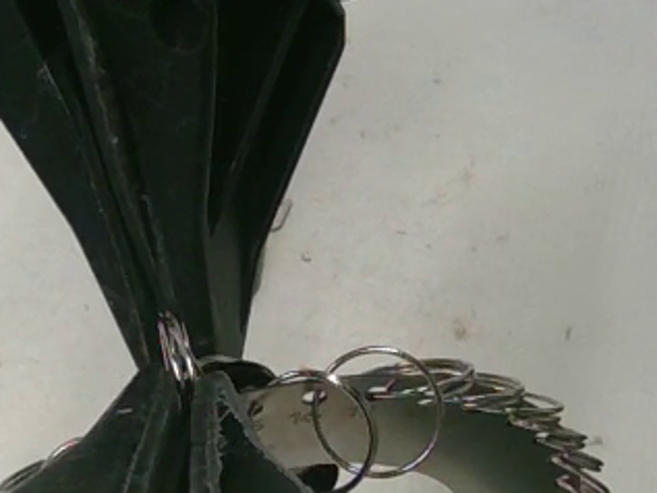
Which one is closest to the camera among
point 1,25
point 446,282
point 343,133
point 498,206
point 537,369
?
point 1,25

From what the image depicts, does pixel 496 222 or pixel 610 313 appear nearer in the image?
pixel 610 313

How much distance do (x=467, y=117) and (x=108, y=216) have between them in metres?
0.353

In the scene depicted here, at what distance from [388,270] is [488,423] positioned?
23.1 centimetres

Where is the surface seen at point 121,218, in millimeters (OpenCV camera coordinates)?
(-34, -5, 144)

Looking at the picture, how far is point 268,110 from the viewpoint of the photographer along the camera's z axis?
17.0 centimetres

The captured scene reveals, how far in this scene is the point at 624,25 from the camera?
1.670 feet

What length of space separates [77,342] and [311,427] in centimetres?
26.2

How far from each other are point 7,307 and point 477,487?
297 millimetres

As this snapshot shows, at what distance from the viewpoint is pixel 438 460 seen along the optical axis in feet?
0.616

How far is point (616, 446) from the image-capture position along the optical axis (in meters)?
0.344

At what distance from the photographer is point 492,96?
0.485 metres

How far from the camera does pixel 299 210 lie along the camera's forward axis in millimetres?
445

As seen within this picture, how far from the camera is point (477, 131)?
18.43 inches

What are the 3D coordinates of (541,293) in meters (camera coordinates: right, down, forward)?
(0.090, 0.020, 0.395)

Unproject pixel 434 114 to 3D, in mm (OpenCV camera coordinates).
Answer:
(54, -68, 481)

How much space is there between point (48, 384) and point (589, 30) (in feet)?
1.124

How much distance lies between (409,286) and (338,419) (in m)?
0.238

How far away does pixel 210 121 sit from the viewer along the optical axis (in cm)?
13.5

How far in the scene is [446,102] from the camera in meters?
0.486

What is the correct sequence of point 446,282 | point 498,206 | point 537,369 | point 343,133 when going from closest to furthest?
point 537,369
point 446,282
point 498,206
point 343,133

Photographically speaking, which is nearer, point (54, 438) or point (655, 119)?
point (54, 438)

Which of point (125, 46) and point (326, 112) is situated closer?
point (125, 46)
